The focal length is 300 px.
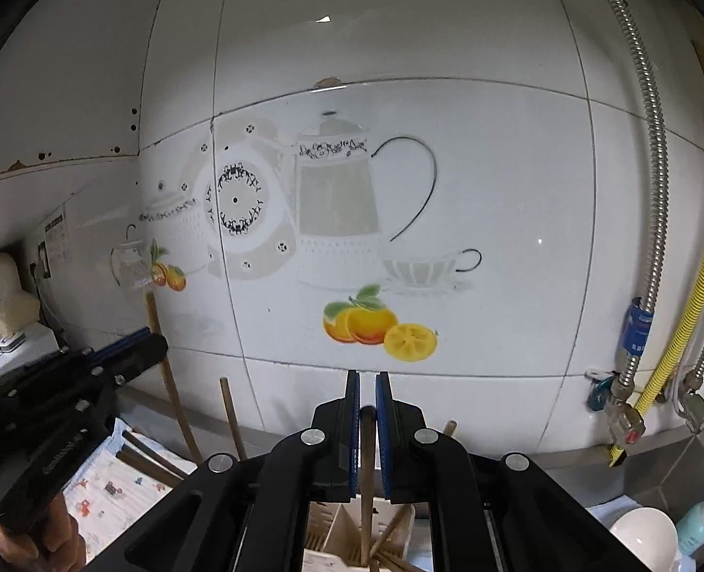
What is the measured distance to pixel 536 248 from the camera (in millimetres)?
199

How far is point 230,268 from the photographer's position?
0.272 m

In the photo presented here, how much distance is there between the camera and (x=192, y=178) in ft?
0.831

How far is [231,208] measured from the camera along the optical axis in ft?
0.828

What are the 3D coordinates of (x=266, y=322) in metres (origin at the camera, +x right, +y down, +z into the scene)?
(-0.083, 0.034, 0.280)

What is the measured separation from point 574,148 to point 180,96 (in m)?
0.373

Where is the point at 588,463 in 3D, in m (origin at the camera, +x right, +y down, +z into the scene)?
(0.278, 0.205, 0.216)

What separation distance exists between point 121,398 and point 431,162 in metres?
0.590

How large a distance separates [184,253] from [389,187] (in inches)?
8.76

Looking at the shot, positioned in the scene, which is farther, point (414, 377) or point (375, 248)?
point (414, 377)

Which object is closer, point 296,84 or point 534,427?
point 296,84

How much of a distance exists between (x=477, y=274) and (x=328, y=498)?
7.78 inches

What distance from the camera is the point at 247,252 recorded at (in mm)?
262

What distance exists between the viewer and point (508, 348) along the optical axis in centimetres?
22.8

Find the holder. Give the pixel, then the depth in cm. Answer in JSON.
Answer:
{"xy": [336, 523], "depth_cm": 20.3}

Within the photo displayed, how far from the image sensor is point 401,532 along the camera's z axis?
18.3 centimetres

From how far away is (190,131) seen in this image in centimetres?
23.9
